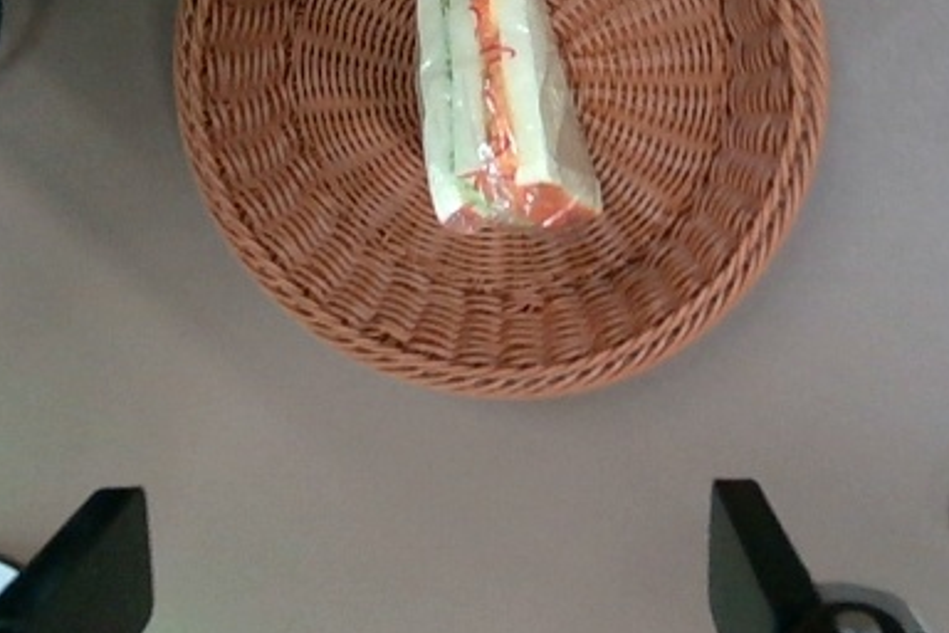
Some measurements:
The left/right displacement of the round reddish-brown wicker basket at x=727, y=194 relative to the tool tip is 9.3 cm right.
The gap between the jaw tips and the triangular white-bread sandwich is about 23.2 cm.
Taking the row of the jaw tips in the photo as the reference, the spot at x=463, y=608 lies below it.
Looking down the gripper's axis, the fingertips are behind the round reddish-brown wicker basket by 29.1 cm.
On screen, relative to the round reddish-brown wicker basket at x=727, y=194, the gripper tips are lower.
